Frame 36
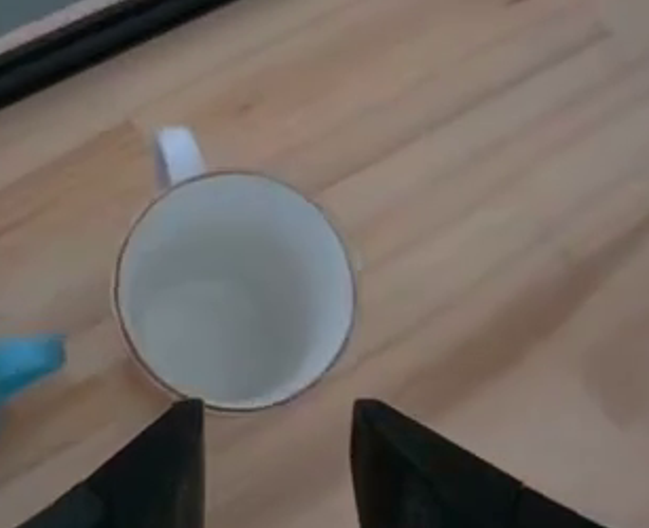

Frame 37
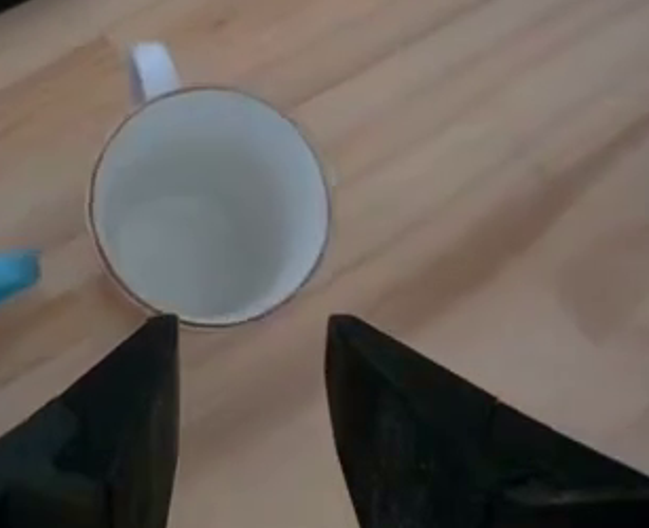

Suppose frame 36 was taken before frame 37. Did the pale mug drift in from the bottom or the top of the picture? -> the bottom
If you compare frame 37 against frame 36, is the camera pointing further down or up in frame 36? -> up
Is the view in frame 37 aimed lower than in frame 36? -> yes
